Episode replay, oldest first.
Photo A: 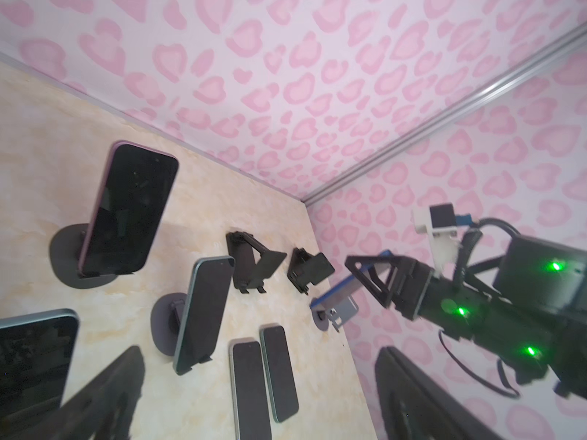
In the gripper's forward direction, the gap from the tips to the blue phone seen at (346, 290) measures 22.7 cm.
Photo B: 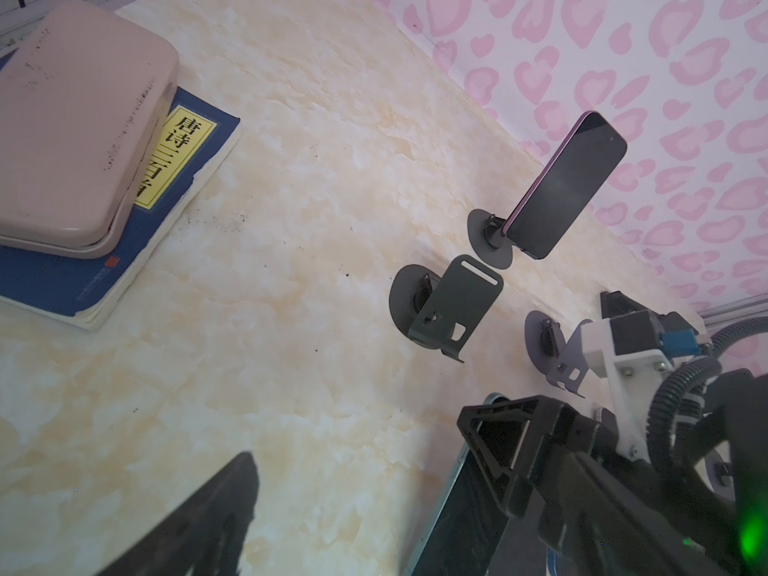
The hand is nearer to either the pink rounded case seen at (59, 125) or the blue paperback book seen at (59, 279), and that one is the blue paperback book.
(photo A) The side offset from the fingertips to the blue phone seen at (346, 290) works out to 13.7 cm to the right.
